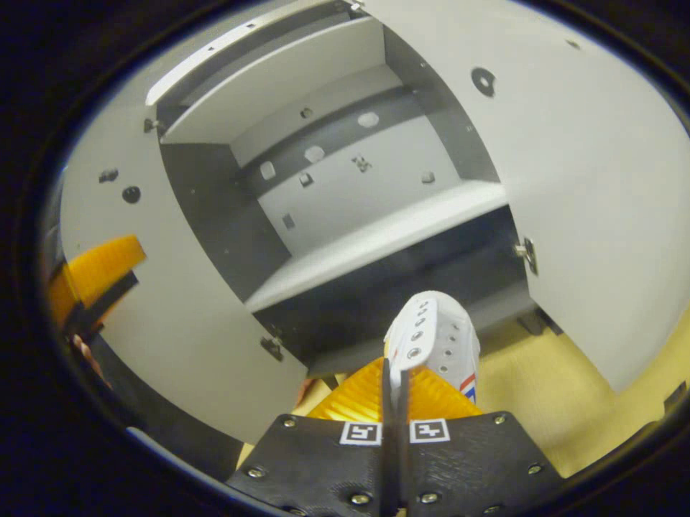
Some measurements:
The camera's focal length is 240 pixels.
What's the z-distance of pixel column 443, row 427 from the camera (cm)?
Approx. 5.6 centimeters
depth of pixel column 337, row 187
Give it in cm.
Approx. 58.9 centimeters
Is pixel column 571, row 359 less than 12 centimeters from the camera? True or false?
False
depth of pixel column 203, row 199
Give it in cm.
Approx. 45.1 centimeters
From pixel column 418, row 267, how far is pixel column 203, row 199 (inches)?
Approx. 22.9 inches
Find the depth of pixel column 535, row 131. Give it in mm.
Approx. 122 millimeters
